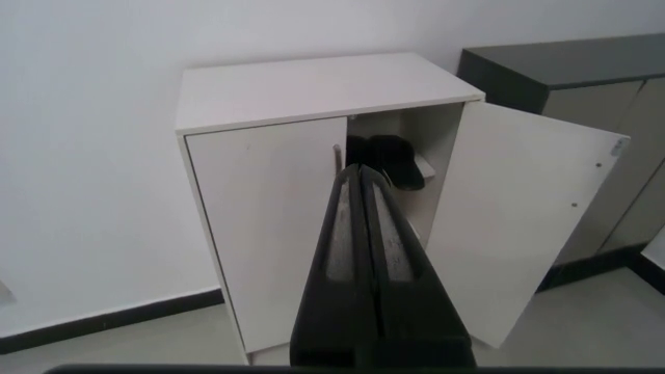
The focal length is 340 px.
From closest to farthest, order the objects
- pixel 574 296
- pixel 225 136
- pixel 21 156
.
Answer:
pixel 225 136
pixel 21 156
pixel 574 296

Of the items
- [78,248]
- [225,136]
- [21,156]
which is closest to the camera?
[225,136]

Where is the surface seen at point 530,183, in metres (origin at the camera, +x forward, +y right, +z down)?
(0.575, 0.337, -0.014)

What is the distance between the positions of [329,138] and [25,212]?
695mm

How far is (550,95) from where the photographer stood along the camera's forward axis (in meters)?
0.60

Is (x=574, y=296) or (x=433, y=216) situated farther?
(x=574, y=296)

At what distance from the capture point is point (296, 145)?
0.50 metres

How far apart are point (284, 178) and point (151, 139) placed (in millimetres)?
364

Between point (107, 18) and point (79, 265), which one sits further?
point (79, 265)

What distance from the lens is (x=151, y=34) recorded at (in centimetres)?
60.1

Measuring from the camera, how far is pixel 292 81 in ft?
1.88

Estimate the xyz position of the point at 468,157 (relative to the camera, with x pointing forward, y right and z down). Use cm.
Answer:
(61.0, 24.5, -6.1)

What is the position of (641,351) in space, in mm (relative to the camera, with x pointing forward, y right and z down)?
(1140, 1037, 534)

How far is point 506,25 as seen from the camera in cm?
78.9

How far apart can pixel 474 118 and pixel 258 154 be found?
1.172 feet

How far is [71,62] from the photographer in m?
0.59

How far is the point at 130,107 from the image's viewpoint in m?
0.66

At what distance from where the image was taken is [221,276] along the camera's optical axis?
23.71 inches

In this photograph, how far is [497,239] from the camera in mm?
670

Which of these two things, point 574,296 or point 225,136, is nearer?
point 225,136

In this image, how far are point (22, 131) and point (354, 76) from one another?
2.041 ft

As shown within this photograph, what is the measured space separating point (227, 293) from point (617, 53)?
0.99 m

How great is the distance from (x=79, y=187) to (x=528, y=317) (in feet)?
4.45
